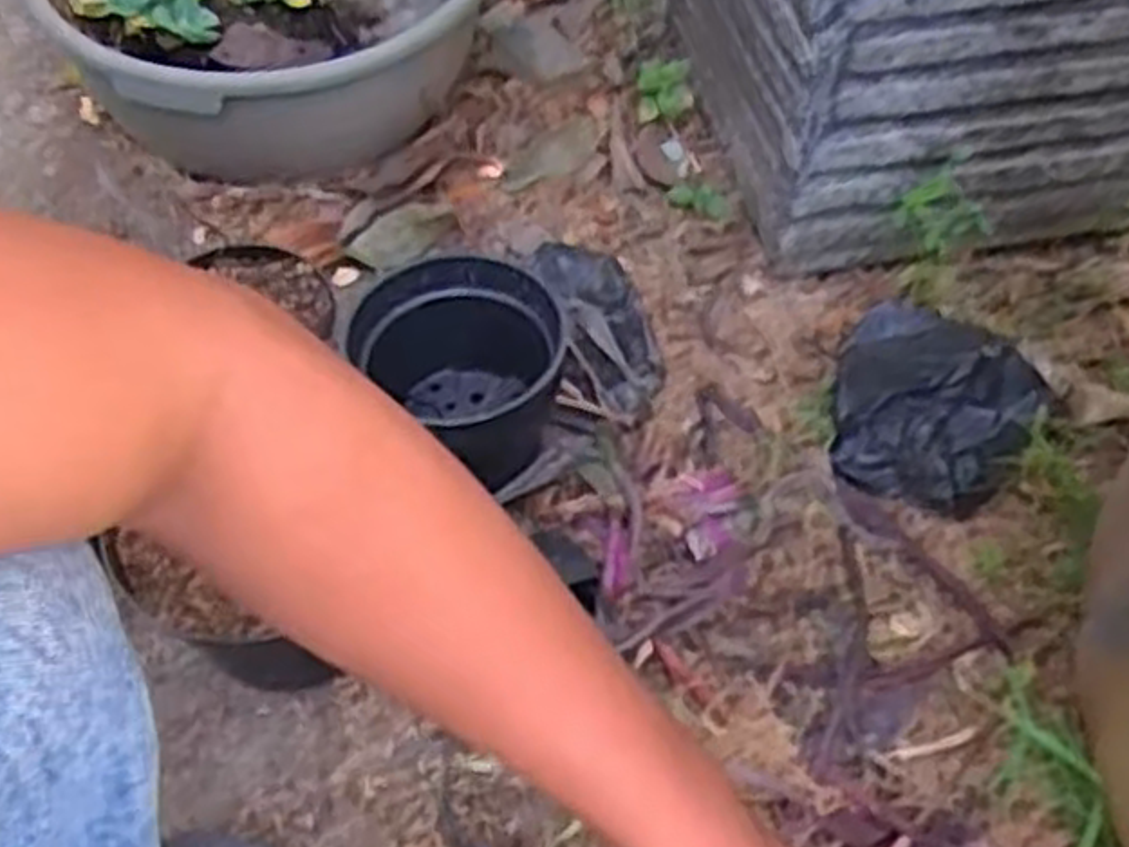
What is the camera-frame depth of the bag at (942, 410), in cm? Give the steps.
Opposite edges: (834, 375), (1028, 444)
Physical size across the view ≈ 13.8 cm
Size in pixels = sqrt((1028 - 834)^2 + (444 - 375)^2) = 206 px
Focal length ≈ 1280 px
Distance = focal length * physical size / size in pixels = 1280 * 13.8 / 206 = 85.7 cm
